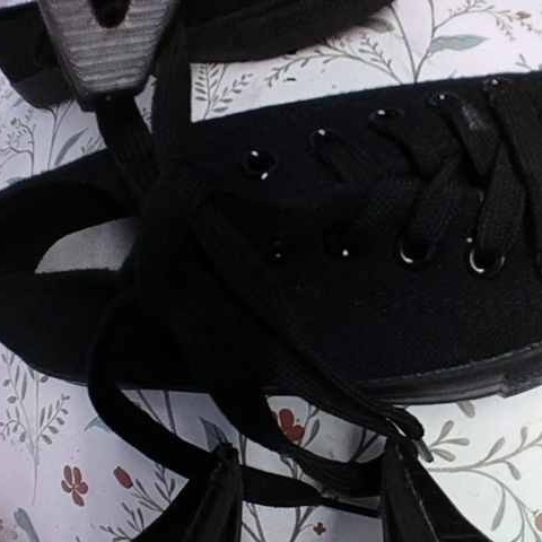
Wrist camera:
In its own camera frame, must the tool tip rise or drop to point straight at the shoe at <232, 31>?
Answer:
In this camera frame, the fingers aim at the shoe at <232, 31> once they move up.
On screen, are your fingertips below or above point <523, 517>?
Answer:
In the image, the fingertips are above point <523, 517>.
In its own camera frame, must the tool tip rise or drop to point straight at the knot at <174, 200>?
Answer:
In this camera frame, the fingers aim at the knot once they move up.
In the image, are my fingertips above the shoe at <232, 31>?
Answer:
No.
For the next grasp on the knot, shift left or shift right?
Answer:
Compared with the jaws, the knot is off to the left.
